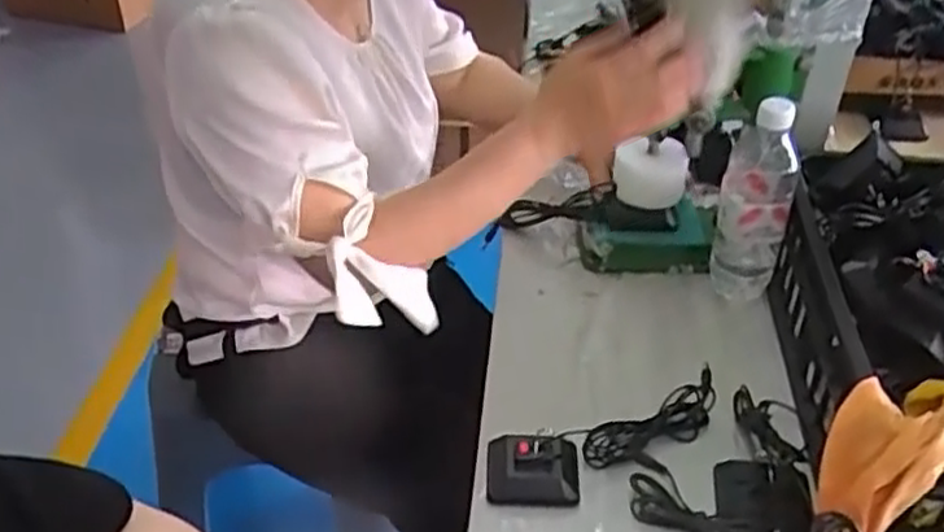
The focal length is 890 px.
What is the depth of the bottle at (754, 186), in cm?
92.5
